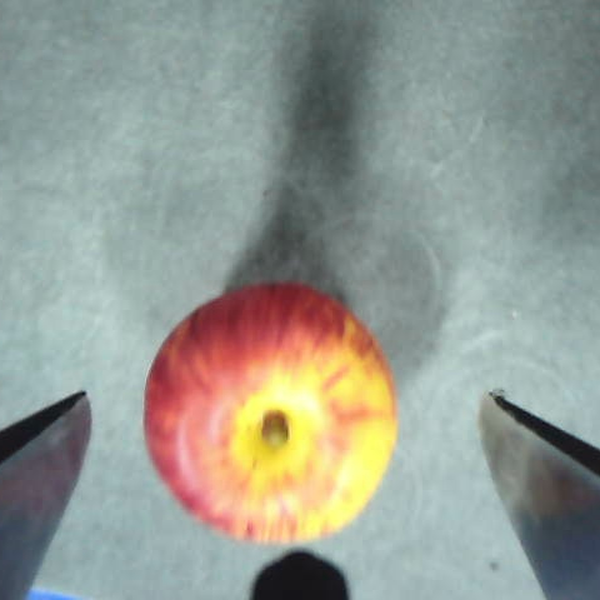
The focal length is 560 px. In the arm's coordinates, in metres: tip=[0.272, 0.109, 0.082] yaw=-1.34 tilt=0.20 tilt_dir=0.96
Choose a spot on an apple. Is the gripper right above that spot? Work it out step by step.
Apple: pixel (271, 410)
Where the gripper would land: (297, 388)
Error right in the picture ≈ -0.007 m
Error up in the picture ≈ -0.008 m
Picture right, in the arm's axes = (cos(yaw), sin(yaw)) = (cos(-1.34), sin(-1.34)) = (0.229, -0.973)
Picture up, in the arm's axes = (-sin(yaw), cos(yaw)) = (0.973, 0.229)
Move = error right * picture right + error up * picture up = -0.007 * (0.229, -0.973) + (-0.008) * (0.973, 0.229) = (-0.009, 0.005) m
Goal = tip + move = (0.272, 0.109) + (-0.009, 0.005) = (0.263, 0.114) m
Length of the move = sqrt((-0.009)^2 + 0.005^2) = 0.010 m
Lined up (within 0.02 m)? 0.010 < 0.02, so yes
